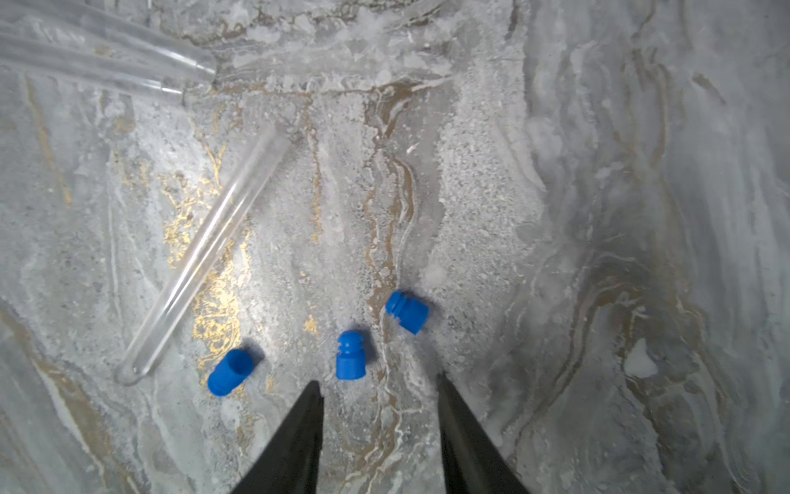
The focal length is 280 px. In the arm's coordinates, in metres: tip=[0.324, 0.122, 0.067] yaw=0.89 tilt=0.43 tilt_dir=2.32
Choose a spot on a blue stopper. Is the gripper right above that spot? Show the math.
Blue stopper: pixel (350, 355)
Where the gripper would land: (377, 334)
Error right in the image ≈ -0.014 m
Error up in the image ≈ -0.006 m
Image right, in the arm's axes = (cos(yaw), sin(yaw)) = (cos(0.89), sin(0.89)) = (0.629, 0.777)
Image up, in the arm's axes = (-sin(yaw), cos(yaw)) = (-0.777, 0.629)
Move = error right · image right + error up · image up = -0.014 · (0.629, 0.777) + (-0.006) · (-0.777, 0.629) = (-0.004, -0.015) m
Target = tip + move = (0.324, 0.122) + (-0.004, -0.015) = (0.320, 0.107) m
Length of the move = √((-0.004)² + (-0.015)²) = 0.016 m
Lined up (within 0.02 m)? 0.016 < 0.02, so yes
